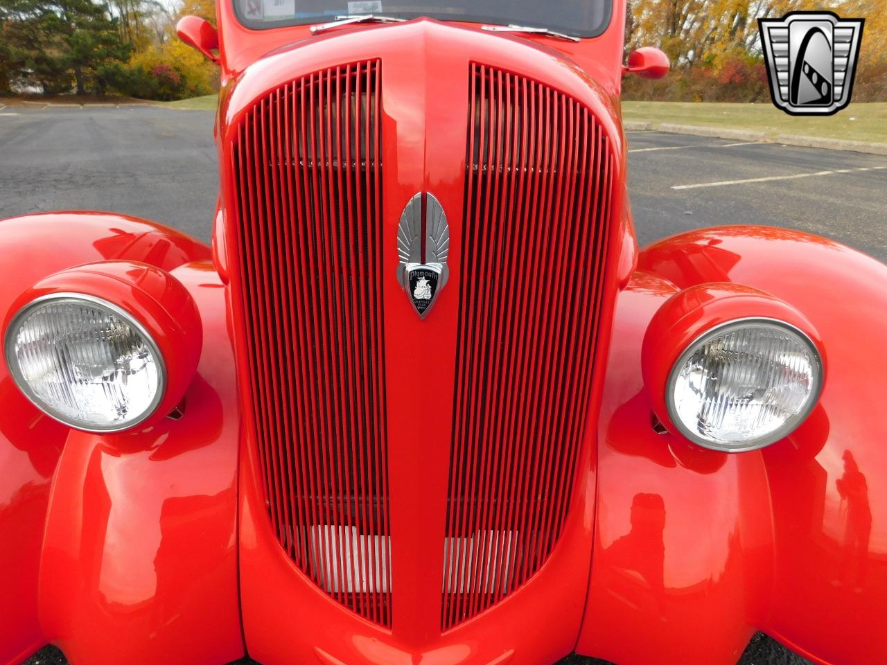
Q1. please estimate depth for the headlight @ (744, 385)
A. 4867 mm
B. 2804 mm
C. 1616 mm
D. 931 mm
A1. D

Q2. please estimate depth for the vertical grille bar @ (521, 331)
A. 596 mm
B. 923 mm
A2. B

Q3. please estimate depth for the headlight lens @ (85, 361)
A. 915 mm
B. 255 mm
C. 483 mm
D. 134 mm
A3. A

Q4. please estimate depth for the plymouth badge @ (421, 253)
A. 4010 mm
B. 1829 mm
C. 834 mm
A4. C

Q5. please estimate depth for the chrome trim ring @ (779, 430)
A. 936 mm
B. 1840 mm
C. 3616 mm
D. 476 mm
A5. A

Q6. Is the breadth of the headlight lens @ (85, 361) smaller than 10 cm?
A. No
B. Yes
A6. A

